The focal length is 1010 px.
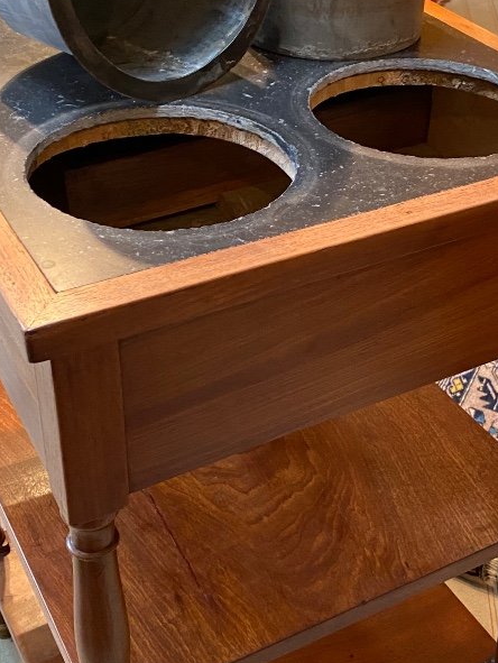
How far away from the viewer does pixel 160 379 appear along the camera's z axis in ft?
2.36

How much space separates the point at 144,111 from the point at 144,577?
1.54 feet

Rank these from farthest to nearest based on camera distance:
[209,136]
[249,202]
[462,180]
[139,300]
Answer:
[249,202]
[209,136]
[462,180]
[139,300]

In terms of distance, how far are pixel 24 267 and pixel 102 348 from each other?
8 cm

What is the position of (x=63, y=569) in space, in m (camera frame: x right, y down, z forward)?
(-0.19, 0.24, 1.03)

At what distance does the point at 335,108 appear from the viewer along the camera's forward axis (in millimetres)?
1061

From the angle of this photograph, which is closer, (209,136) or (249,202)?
(209,136)

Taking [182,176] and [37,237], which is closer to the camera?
[37,237]

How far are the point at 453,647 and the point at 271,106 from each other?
0.73 m

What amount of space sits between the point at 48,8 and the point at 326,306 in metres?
0.32

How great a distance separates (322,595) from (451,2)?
2.84 m

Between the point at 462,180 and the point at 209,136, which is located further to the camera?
the point at 209,136

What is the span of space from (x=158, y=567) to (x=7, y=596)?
1.22ft

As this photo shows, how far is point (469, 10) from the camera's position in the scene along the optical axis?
336 centimetres

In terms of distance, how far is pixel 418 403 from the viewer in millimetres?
1292

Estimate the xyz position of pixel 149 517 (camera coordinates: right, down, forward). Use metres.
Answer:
(-0.11, 0.21, 1.14)

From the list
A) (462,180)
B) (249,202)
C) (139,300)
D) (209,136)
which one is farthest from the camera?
(249,202)

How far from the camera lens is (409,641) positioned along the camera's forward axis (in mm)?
1273

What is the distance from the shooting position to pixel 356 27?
968 millimetres

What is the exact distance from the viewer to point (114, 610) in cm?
83

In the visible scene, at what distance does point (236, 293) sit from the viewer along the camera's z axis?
69cm

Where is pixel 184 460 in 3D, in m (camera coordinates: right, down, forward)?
(-0.05, 0.10, 0.78)

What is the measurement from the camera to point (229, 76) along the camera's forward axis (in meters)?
0.95
